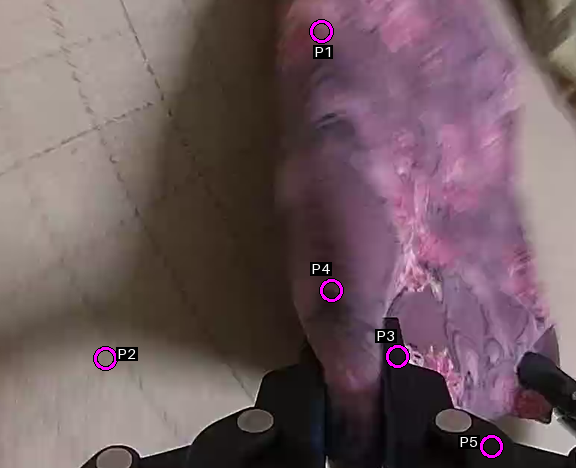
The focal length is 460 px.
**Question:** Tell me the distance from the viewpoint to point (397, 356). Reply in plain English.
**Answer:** The depth is 9.9 cm.

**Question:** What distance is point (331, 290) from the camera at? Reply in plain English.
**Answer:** Roughly 11.0 cm.

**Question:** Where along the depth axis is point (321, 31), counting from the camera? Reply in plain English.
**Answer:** Its depth is about 15.9 cm.

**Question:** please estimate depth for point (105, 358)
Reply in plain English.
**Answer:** Point (105, 358) sits about 16.5 cm away.

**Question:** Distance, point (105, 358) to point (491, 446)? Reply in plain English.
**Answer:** Straight line: 14.5 cm.

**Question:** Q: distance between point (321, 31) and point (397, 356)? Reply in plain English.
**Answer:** Estimated: 11.9 cm.

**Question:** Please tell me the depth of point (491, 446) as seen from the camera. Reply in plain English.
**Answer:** Close to 6.7 cm.

